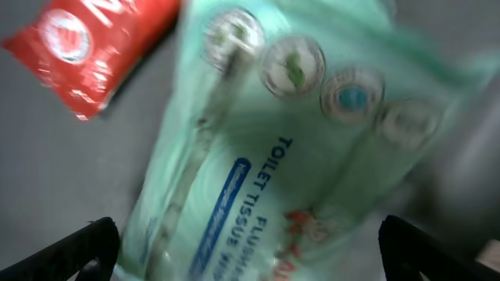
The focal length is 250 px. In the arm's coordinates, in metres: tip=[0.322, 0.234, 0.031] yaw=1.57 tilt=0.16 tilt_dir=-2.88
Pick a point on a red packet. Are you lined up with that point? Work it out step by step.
Red packet: pixel (94, 48)
Spot straight below the gripper: (249, 214)
Offset right in the picture ≈ -0.048 m
Offset up in the picture ≈ 0.065 m
Picture right, in the arm's axes = (cos(yaw), sin(yaw)) = (cos(1.57), sin(1.57)) = (0.001, 1.000)
Picture up, in the arm's axes = (-sin(yaw), cos(yaw)) = (-1.000, 0.001)
Move = offset right × picture right + offset up × picture up = -0.048 × (0.001, 1.000) + 0.065 × (-1.000, 0.001) = (-0.065, -0.048) m
Target = tip + move = (0.322, 0.234) + (-0.065, -0.048) = (0.257, 0.186) m
Length of the move = √((-0.065)² + (-0.048)²) = 0.081 m
Lined up (within 0.02 m)? 0.081 ≥ 0.02, so no
